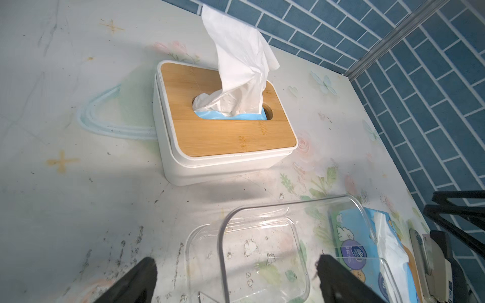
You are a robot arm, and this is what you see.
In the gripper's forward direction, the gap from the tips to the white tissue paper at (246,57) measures 12 cm.
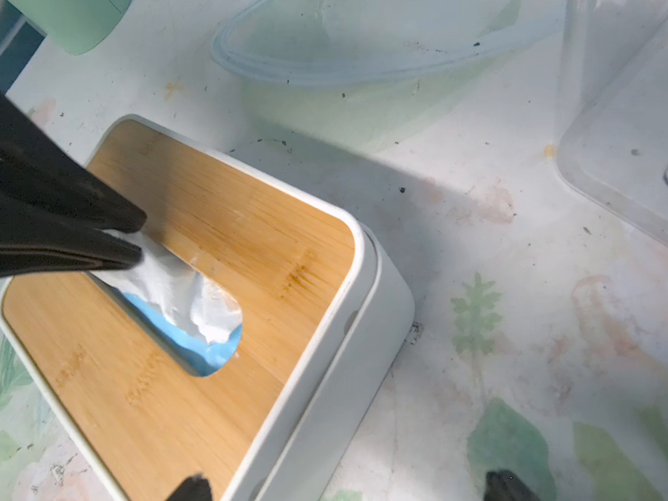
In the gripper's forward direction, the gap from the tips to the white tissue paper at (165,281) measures 7 cm.
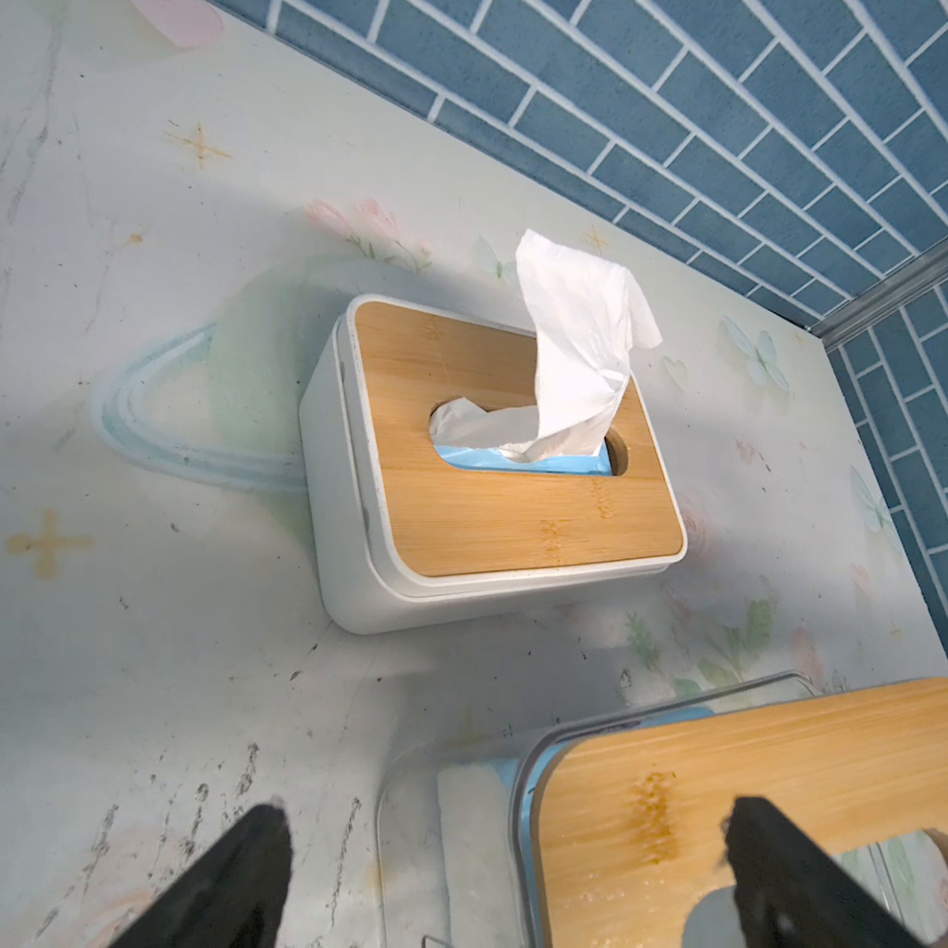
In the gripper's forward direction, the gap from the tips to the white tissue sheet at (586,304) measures 13 cm.
